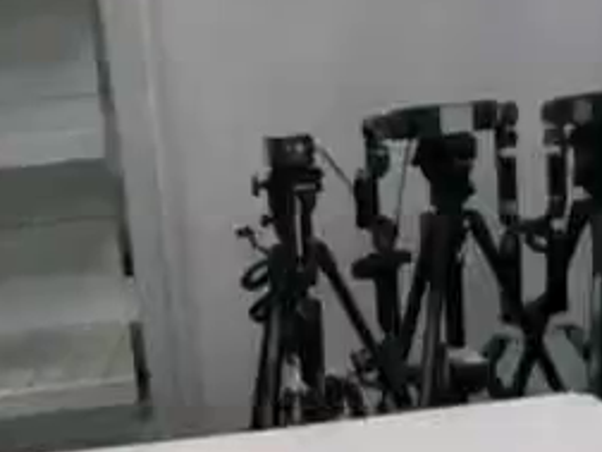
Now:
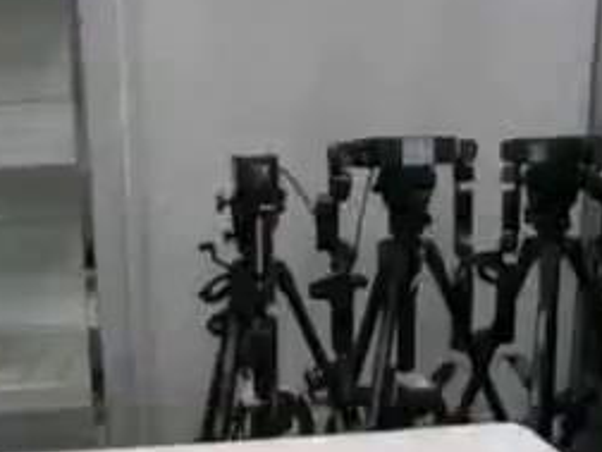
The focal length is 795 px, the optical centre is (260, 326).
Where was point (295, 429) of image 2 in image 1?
[346, 412]
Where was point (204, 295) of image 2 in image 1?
[245, 282]
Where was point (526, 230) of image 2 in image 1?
[575, 193]
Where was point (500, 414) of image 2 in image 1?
[558, 386]
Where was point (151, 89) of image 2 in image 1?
[179, 77]
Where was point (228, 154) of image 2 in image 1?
[260, 135]
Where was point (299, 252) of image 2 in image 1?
[340, 231]
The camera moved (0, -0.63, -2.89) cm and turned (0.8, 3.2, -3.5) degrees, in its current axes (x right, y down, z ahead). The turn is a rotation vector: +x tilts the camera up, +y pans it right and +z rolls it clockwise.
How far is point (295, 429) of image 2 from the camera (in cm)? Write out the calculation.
Same point in image 1: (346, 412)
Lens distortion: small
Without the rotation = (346, 412) rotated by (-0.8, -3.2, 3.5) degrees = (296, 427)
Parallax in y = 427 - 429 = -2 px, too small to triangulate
Depth by eye ≈ 126.1 cm
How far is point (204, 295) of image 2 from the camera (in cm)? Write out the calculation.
Same point in image 1: (245, 282)
Lens distortion: small
Without the rotation = (245, 282) rotated by (-0.8, -3.2, 3.5) degrees = (203, 291)
Parallax in y = 291 - 295 = -4 px, too small to triangulate
Depth by eye ≈ 150.9 cm
